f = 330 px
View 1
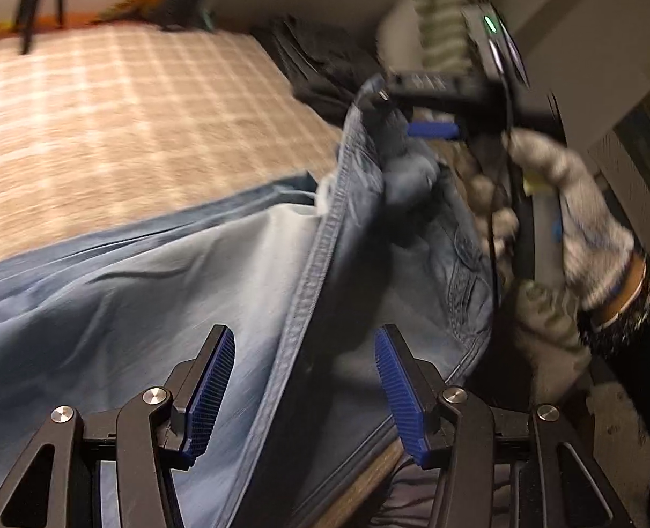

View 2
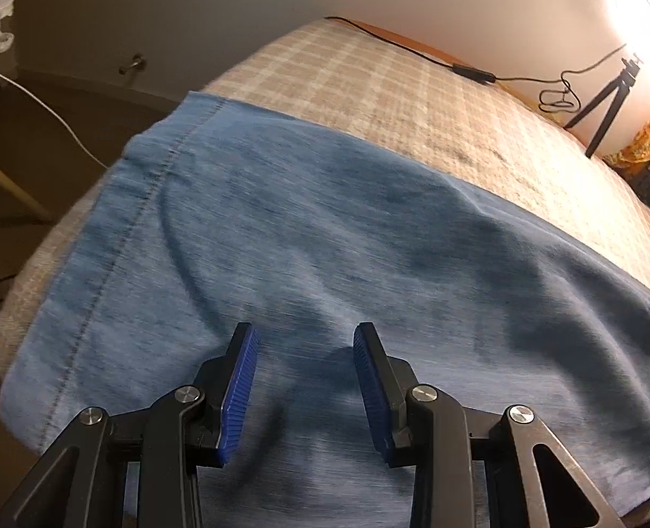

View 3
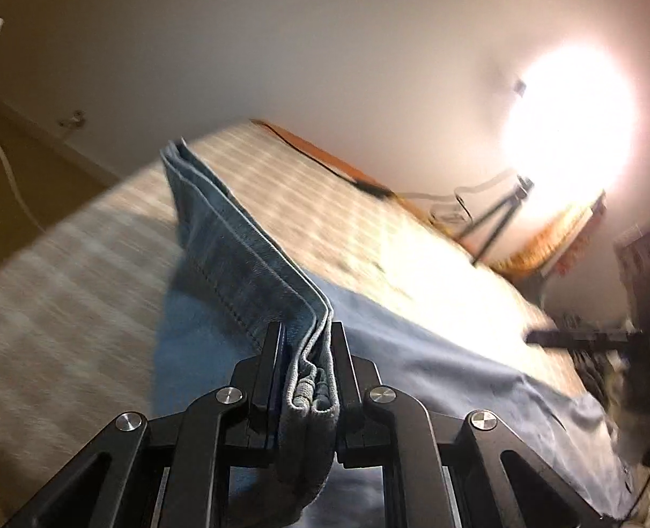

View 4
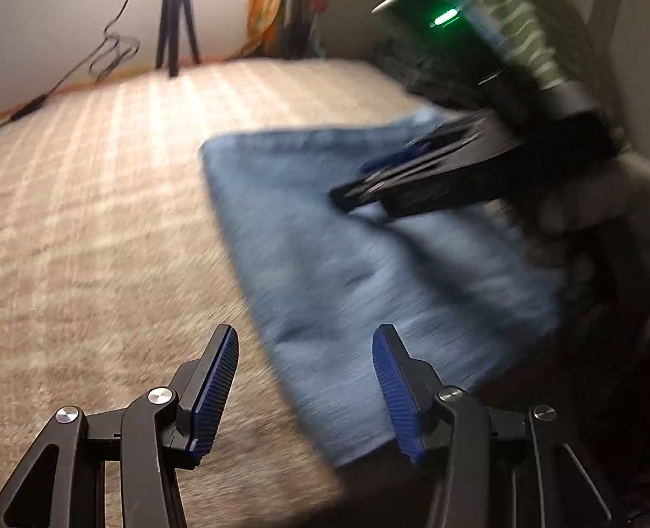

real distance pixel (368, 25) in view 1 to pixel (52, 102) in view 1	22.0 inches
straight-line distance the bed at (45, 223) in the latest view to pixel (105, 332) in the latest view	5.9 inches
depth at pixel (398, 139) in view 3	23.5 inches
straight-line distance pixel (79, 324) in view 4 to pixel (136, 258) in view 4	2.5 inches
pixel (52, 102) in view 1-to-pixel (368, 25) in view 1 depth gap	12.5 inches
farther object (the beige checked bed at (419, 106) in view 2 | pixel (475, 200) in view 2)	The beige checked bed at (419, 106) in view 2
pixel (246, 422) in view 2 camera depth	4.3 inches
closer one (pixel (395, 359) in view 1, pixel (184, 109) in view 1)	Pixel (395, 359) in view 1
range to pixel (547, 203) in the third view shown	22.9 inches
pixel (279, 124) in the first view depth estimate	12.8 inches
